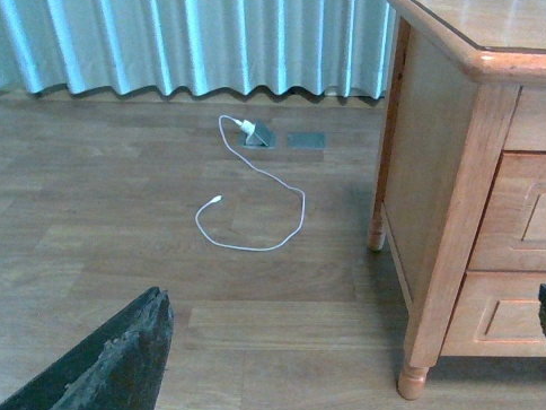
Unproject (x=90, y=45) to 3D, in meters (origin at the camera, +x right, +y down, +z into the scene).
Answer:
(-0.688, -0.602, 1.764)

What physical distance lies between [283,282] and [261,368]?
0.695ft

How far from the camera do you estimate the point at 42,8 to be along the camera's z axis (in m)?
1.700

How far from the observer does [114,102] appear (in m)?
1.885

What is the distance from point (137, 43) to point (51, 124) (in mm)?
436

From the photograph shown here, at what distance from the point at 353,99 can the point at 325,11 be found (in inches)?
14.26

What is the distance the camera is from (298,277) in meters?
0.916

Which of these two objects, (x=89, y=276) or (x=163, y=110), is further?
(x=163, y=110)

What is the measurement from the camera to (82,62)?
1.804 metres

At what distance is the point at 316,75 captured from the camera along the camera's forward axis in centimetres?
181.1

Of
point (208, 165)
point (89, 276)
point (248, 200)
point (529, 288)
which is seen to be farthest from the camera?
point (208, 165)

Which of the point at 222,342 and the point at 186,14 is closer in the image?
the point at 222,342

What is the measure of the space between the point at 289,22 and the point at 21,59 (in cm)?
102.0

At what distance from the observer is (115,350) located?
77mm

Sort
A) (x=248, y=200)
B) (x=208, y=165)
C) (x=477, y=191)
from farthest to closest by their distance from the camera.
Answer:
(x=208, y=165) → (x=248, y=200) → (x=477, y=191)

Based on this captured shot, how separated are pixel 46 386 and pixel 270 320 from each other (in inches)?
30.33

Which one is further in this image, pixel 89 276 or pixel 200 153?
pixel 200 153

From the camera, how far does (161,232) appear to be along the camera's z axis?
1069 mm

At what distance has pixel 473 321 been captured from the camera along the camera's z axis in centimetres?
54.4

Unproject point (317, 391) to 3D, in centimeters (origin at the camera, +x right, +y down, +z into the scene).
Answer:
(6.9, 28.8, 68.4)

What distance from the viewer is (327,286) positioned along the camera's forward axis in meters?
0.889

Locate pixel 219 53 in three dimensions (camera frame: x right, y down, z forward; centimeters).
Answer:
(-20.5, -58.5, 177.5)

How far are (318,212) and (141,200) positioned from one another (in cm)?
46.1
